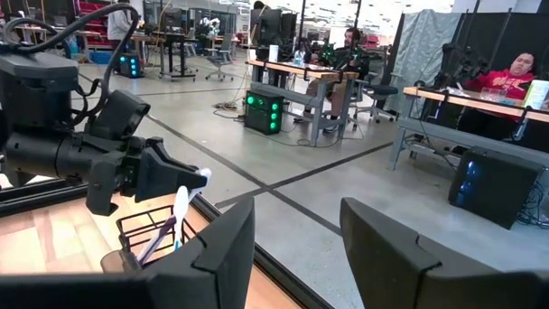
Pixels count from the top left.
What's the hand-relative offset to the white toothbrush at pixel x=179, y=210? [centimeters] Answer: 10.6 cm left; 9.5 cm down; 16.2 cm forward
